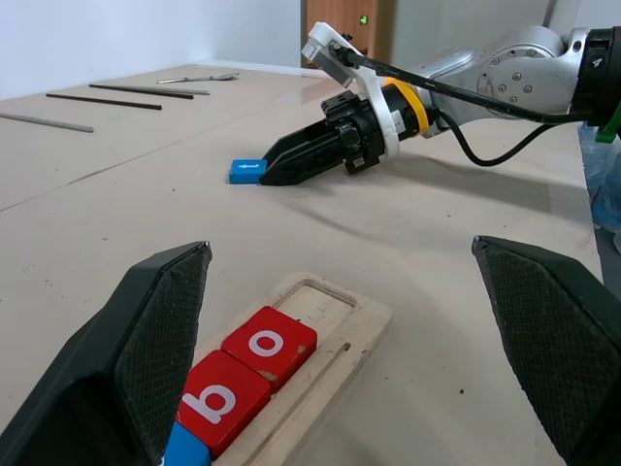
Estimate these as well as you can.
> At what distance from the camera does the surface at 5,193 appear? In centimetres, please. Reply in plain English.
Looks like 31.9 cm.
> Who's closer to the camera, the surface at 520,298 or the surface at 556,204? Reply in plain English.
Going with the surface at 520,298.
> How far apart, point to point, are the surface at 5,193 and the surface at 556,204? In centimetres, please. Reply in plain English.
approx 45.2 cm
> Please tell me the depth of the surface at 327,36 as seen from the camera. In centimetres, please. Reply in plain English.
I'd say 27.0 cm.
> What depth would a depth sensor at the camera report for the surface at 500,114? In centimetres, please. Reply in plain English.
That's 28.9 cm.
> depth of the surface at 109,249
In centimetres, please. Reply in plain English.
About 24.4 cm.
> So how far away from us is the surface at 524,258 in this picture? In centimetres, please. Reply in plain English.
Looks like 8.2 cm.
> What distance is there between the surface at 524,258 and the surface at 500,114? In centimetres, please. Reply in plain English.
The distance is about 24.9 cm.
